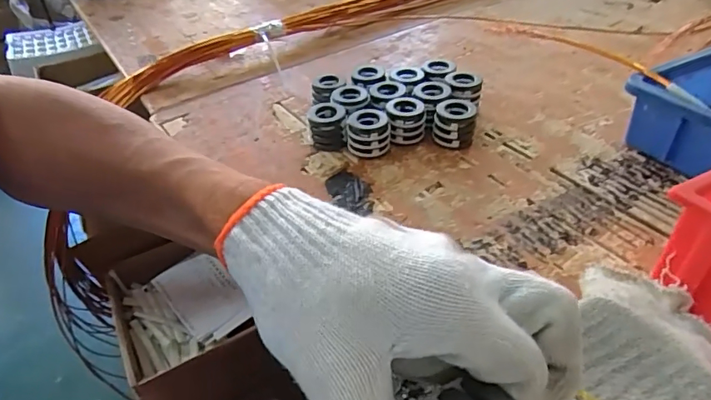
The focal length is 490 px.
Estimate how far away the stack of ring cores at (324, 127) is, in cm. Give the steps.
Opposite edges: (327, 102), (327, 152)
Real span ≈ 6.1 cm
Apparent span = 152 − 102 = 50 px
Distance from the camera = focal length × real span / apparent span = 490 × 6.1 / 50 = 59.8 cm
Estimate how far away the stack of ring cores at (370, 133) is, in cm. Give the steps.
Opposite edges: (367, 108), (367, 159)
Real span ≈ 6.1 cm
Apparent span = 159 − 108 = 51 px
Distance from the camera = focal length × real span / apparent span = 490 × 6.1 / 51 = 58.6 cm
